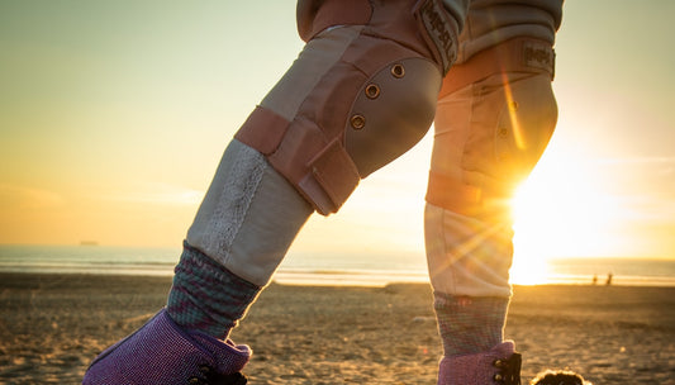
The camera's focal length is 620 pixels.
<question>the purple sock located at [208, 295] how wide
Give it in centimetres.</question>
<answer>9.5 cm</answer>
